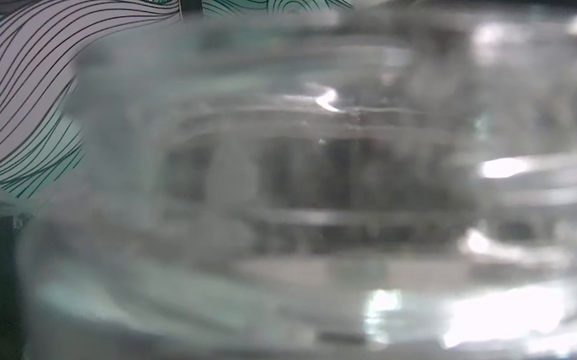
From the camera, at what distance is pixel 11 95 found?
0.653 m

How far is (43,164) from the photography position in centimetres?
71.5

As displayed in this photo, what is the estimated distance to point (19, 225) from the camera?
0.987 feet

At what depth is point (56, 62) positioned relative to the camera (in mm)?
690
